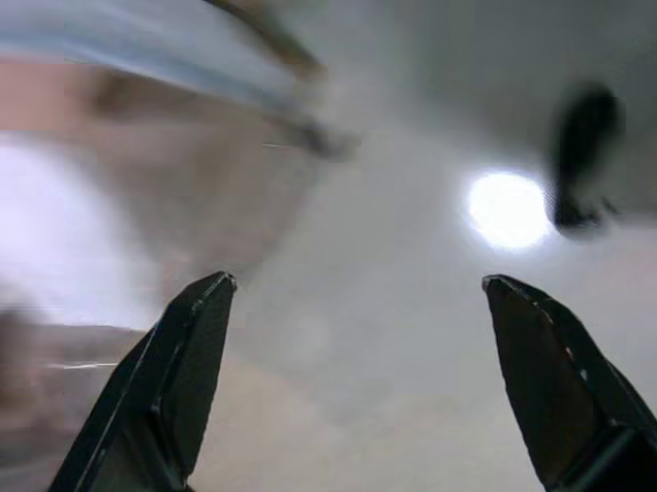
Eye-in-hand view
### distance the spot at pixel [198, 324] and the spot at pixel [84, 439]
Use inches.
Between the spot at pixel [198, 324] and the spot at pixel [84, 439], the distance is 1 inch.

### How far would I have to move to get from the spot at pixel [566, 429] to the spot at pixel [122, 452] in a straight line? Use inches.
The direct distance between the spot at pixel [566, 429] and the spot at pixel [122, 452] works out to 3 inches.

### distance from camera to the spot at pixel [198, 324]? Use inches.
The spot at pixel [198, 324] lies at roughly 3 inches from the camera.

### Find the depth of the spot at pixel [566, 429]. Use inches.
The distance from the camera to the spot at pixel [566, 429] is 3 inches.

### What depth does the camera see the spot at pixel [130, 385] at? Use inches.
The camera's distance to the spot at pixel [130, 385] comes out to 3 inches.

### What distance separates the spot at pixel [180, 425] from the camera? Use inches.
As far as I can tell, the spot at pixel [180, 425] is 3 inches from the camera.

